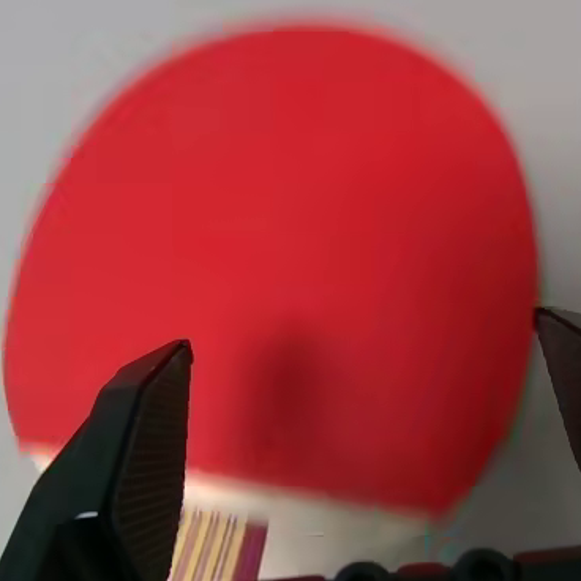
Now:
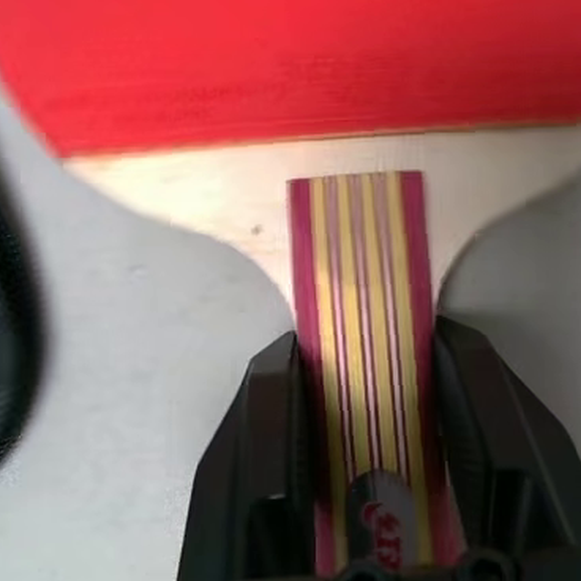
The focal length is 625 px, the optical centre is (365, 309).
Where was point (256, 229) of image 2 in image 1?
hidden
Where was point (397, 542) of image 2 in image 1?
out of view
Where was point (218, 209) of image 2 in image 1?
hidden
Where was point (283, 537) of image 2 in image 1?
on the gripper
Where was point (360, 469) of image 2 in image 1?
out of view
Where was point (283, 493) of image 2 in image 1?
on the gripper
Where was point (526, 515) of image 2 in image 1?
on the gripper
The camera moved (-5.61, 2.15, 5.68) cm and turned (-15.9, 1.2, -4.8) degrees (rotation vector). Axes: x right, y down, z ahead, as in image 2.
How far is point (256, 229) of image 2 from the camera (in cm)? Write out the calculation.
In image 1: hidden, so can't triangulate
Depth: about 11.9 cm
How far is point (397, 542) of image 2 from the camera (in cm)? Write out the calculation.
In image 1: out of view, so can't triangulate
Depth: about 11.1 cm
